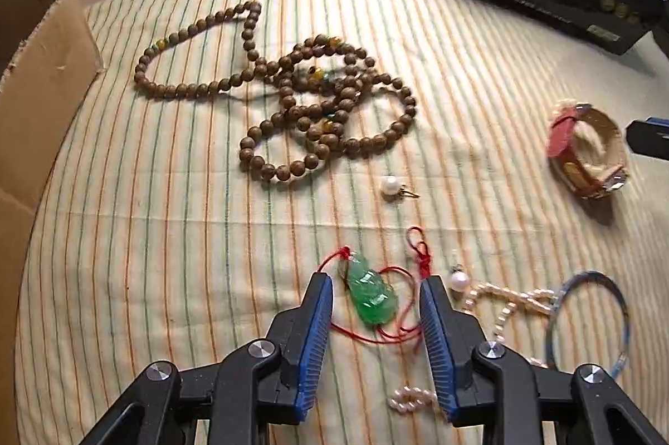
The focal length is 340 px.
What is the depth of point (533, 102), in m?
0.20
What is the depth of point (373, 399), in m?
0.12
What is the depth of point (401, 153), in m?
0.16
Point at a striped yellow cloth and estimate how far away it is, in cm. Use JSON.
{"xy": [159, 254], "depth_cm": 12.0}
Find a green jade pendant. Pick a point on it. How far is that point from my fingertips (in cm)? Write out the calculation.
Where the fingertips would meet: at (372, 287), depth ≈ 13.1 cm
Green jade pendant: at (372, 297), depth ≈ 13.1 cm
Forward = object depth - fingertip depth = 13.1 - 13.1 = 0.0 cm
Right of the fingertips ≈ 0.0 cm
Down from the fingertips ≈ 0.4 cm
Total distance = √(forward² + right² + down²) = √(0.0² + 0.0² + 0.4²) = 0.4 cm
